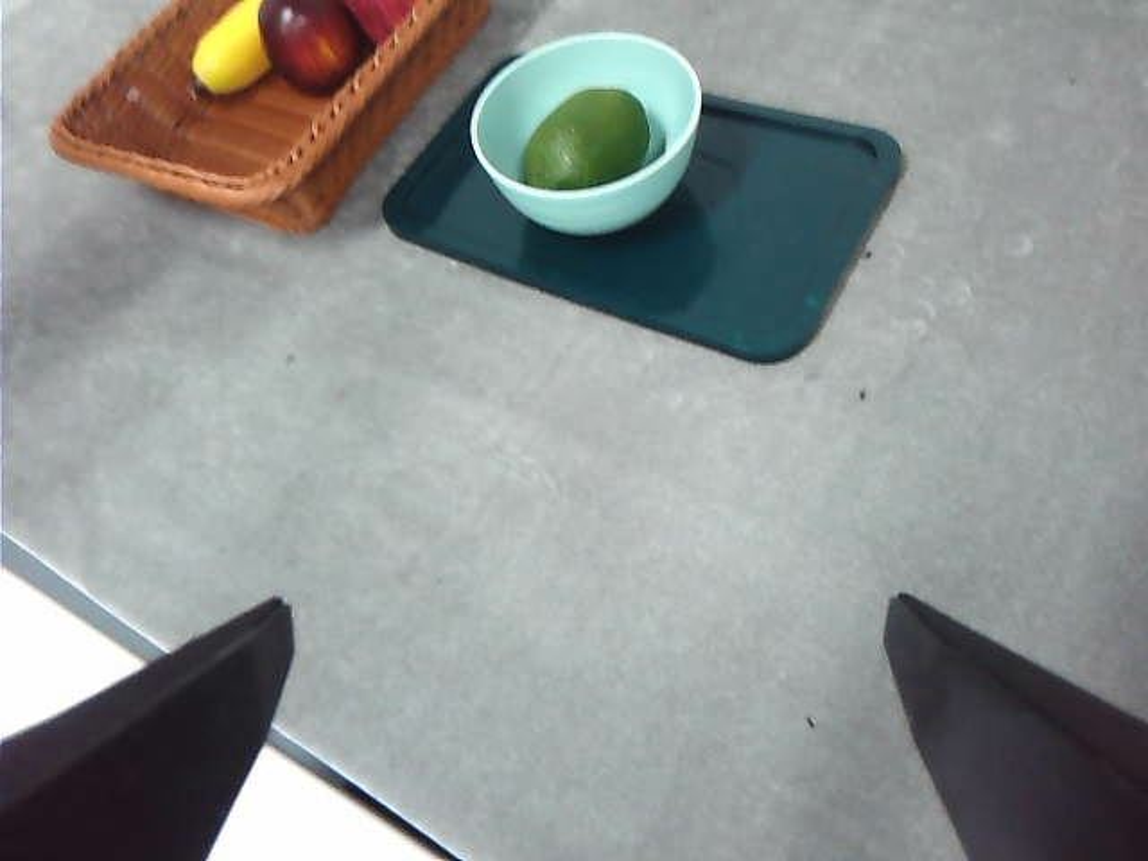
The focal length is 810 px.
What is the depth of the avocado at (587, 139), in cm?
42.6
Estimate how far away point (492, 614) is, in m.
0.354
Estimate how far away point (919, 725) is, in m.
0.111
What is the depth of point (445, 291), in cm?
45.2
